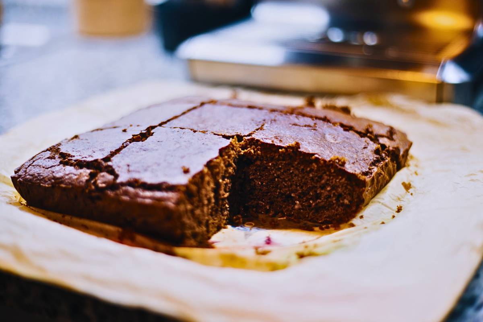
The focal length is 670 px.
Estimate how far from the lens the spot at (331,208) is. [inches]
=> 17.6
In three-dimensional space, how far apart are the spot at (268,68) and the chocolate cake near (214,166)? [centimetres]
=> 21.6
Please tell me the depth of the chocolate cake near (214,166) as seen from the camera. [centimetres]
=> 42.2
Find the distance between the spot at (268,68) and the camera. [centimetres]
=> 61.5
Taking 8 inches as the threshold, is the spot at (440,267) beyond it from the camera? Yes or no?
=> Yes
